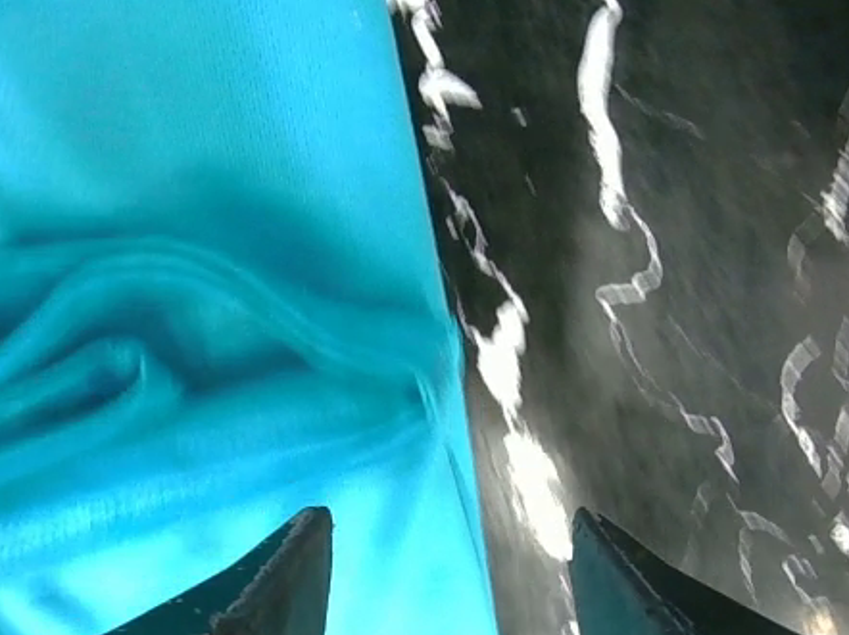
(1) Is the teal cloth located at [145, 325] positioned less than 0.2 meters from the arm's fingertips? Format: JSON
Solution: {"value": true}
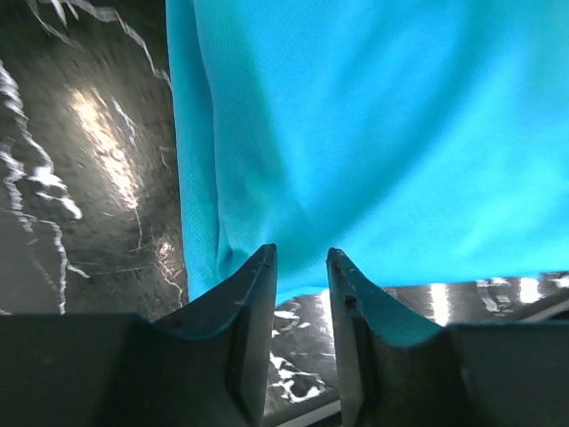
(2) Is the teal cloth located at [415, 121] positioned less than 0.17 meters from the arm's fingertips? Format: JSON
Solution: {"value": true}
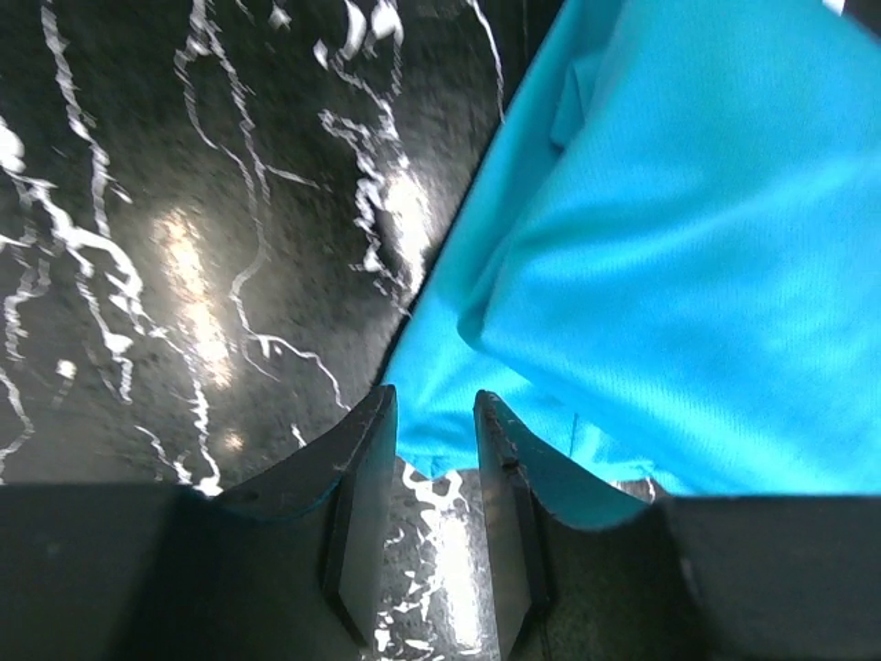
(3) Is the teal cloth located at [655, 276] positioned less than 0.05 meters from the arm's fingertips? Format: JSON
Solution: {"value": false}
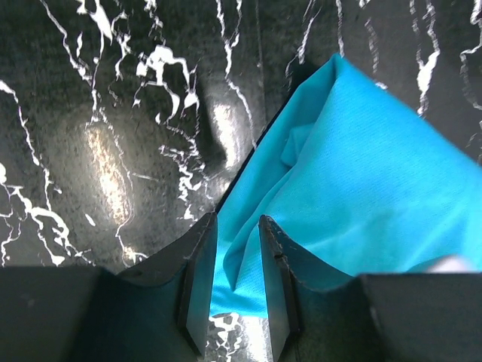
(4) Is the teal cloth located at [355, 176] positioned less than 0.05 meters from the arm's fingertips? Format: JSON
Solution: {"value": false}
